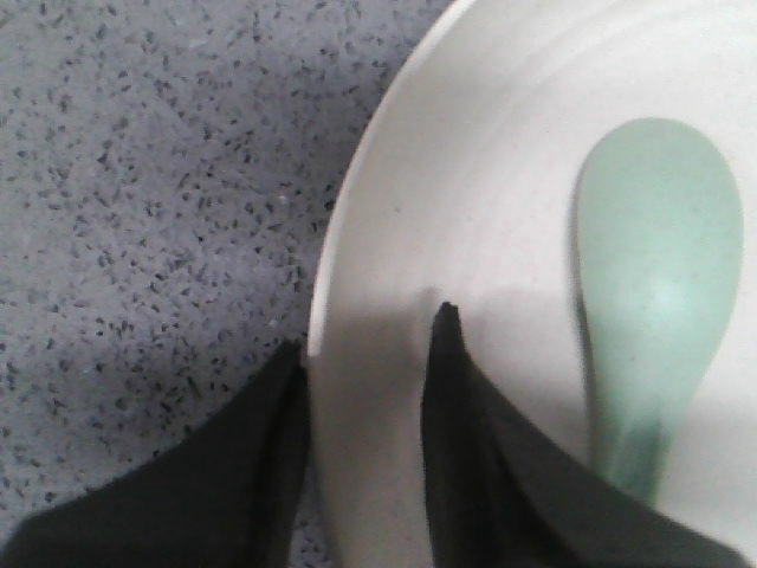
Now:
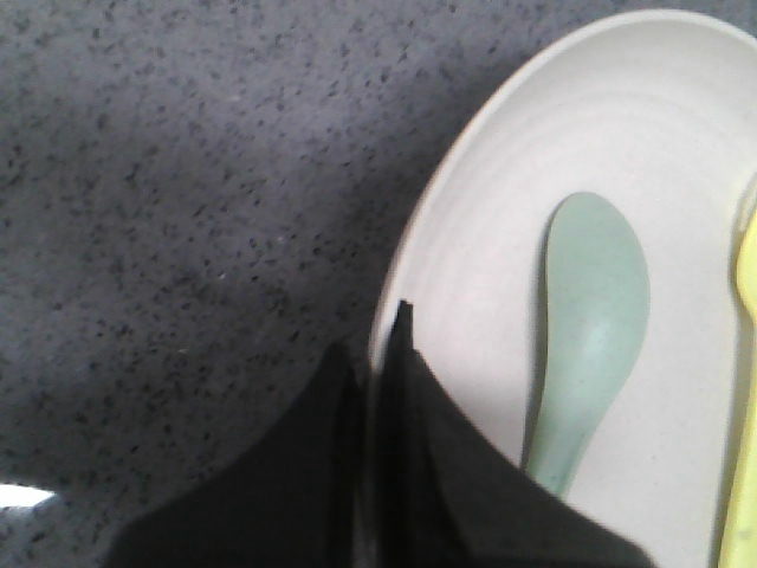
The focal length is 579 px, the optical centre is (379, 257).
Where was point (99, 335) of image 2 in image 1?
[99, 336]
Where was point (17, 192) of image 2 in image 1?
out of view
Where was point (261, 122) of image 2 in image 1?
[238, 62]
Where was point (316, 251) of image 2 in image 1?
[329, 205]
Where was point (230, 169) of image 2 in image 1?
[209, 127]
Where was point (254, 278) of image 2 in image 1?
[258, 249]
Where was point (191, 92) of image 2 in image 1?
[153, 46]
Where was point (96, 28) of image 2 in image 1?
[43, 0]
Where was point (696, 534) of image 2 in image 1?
out of view
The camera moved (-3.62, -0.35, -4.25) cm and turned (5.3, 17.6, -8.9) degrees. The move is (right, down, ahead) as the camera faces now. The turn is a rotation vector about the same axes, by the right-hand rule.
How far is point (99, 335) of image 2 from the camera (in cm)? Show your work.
In image 1: (99, 336)
Lens distortion: small
Without the rotation = (99, 336) rotated by (-5.3, -17.6, 8.9) degrees = (-193, 345)
Disparity in x = -193 - 99 = -292 px
Pixels from centre = -193 - 379 = -572 px
Depth = (focal length · move right - pixels from centre · move ahead) / disparity = (579 · (-3.62) - (-572) · (-4.25)) / (-292) = (-2095.98 - 2431) / (-292) = -4526.98 / (-292) = 15.5 cm
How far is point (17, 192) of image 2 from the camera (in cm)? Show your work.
In image 1: out of view, so can't triangulate
Estimated depth ≈ 15.3 cm
